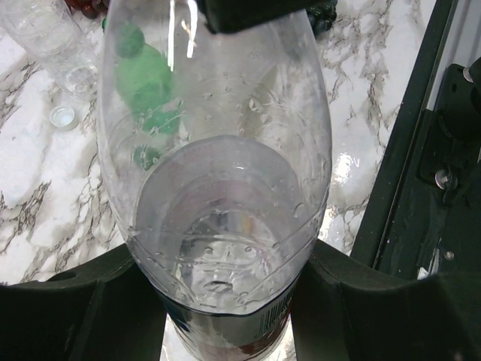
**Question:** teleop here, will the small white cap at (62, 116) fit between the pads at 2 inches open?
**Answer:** yes

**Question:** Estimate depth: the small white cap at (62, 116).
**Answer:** 39.0 centimetres

